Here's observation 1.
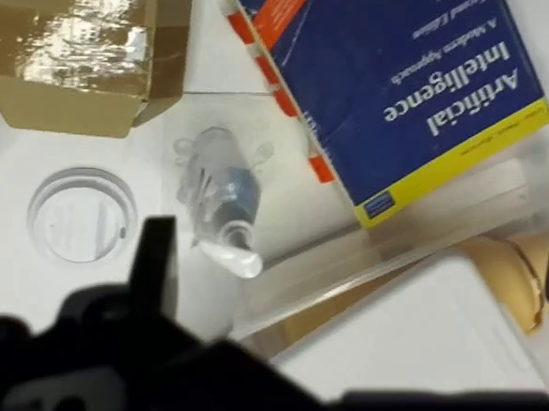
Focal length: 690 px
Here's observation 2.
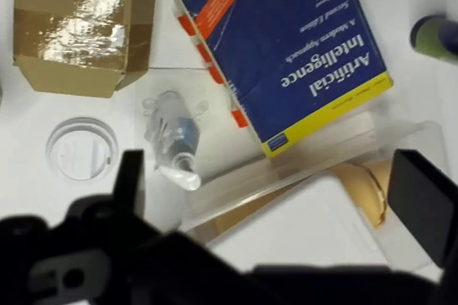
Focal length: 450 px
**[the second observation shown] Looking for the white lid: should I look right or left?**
Left

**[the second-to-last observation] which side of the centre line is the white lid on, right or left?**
Left

